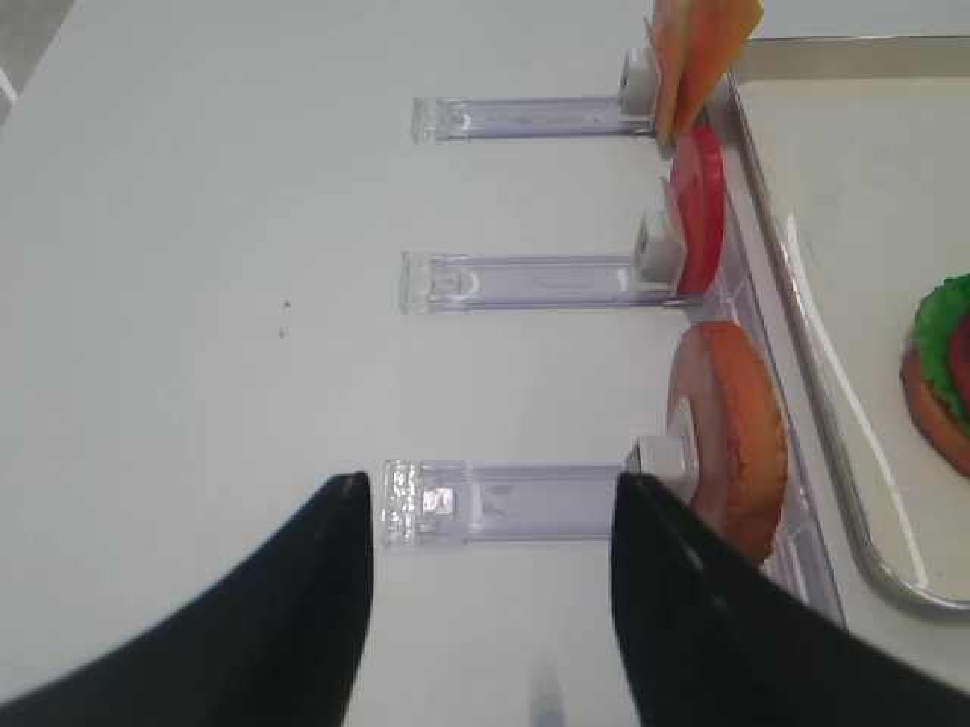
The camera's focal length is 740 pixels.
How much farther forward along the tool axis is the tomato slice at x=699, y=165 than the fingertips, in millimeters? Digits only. 244
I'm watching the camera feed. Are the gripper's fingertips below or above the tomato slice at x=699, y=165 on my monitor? below
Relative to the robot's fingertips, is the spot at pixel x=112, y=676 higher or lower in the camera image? lower
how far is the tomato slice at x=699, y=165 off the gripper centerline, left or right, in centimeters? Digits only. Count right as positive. +9.9
